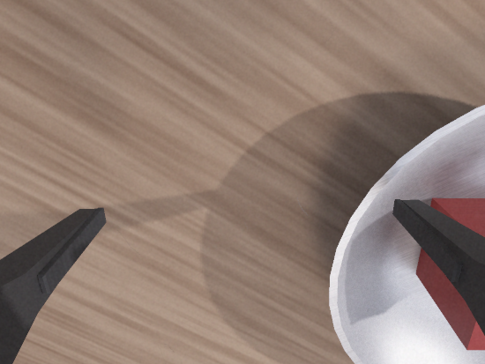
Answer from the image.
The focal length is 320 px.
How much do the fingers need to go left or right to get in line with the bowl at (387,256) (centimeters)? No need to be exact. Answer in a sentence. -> The side-to-side move that centers the gripper on the bowl at (387,256) is 6cm to the right.
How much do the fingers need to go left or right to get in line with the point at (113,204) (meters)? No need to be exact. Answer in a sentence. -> Laterally, the point at (113,204) lies away from the gripper tips by 0.06m to the left.
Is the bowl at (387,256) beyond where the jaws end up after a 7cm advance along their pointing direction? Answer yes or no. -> No
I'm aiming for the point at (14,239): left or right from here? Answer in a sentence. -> The point at (14,239) is positioned to the gripper's left.
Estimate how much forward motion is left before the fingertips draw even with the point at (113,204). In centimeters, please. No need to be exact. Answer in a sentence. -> In the pointing direction, the distance still to close between the jaws and the point at (113,204) is 4cm.
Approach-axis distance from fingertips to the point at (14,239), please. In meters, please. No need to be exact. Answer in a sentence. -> Along the gripper's pointing direction, the point at (14,239) lies ahead of the fingertips by 0.04m.
